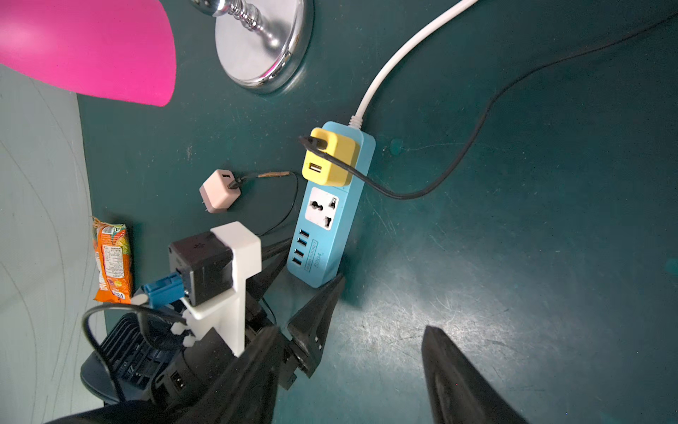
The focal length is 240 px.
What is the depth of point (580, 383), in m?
0.184
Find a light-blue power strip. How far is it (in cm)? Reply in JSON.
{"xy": [314, 258], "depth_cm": 24.8}
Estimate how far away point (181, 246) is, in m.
0.169
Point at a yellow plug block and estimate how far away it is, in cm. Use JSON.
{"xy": [323, 172], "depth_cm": 20.3}
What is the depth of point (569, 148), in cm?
18.4
